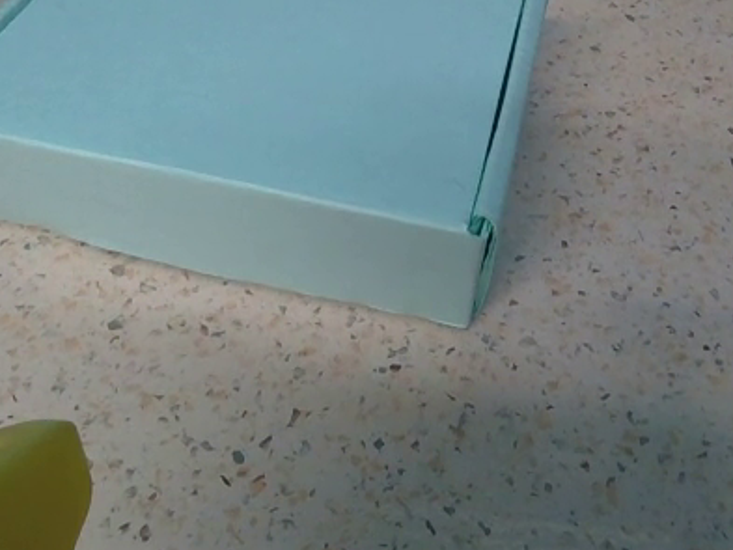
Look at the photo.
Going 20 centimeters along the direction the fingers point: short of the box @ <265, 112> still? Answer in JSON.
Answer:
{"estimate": false}
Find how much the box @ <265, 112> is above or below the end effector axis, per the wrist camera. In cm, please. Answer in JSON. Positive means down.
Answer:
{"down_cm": -0.7}
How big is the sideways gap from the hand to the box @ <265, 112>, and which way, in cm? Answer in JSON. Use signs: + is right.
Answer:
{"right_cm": -4.5}
